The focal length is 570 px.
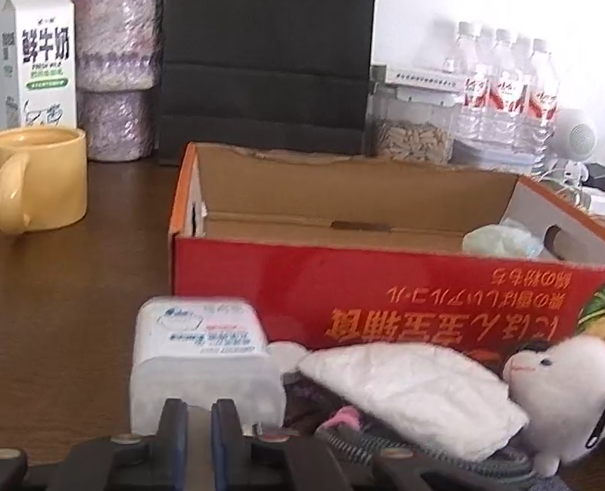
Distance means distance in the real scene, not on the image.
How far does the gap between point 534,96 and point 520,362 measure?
0.628m

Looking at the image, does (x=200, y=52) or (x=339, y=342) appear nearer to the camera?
(x=339, y=342)

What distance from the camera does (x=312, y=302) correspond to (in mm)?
305

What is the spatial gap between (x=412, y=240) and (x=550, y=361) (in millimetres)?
272

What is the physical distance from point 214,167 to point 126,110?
24.4 cm

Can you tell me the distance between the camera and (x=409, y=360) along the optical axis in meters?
0.276

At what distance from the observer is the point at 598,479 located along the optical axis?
0.808ft

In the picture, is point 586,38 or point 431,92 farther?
point 586,38

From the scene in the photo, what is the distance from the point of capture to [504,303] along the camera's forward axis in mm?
323

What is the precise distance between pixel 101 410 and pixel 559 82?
0.786 metres

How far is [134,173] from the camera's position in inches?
25.14

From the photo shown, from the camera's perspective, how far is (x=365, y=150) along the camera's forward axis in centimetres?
73.9

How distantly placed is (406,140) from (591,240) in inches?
12.93

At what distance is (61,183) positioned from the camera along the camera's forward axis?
44.8 centimetres

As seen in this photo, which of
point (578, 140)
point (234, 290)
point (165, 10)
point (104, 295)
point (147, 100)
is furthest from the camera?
point (578, 140)

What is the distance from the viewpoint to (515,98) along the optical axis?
0.771m

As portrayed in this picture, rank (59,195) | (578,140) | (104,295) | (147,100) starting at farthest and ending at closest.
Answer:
(578,140) → (147,100) → (59,195) → (104,295)

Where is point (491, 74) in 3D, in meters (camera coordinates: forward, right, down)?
(0.771, 0.282, -0.247)

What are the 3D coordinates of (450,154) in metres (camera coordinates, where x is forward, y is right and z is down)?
(0.749, 0.203, -0.123)

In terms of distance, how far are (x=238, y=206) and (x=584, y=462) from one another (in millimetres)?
363

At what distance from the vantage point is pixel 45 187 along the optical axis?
438 millimetres

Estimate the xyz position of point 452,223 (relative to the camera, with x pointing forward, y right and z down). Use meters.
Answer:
(0.550, 0.150, -0.022)

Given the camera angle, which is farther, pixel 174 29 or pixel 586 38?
pixel 586 38
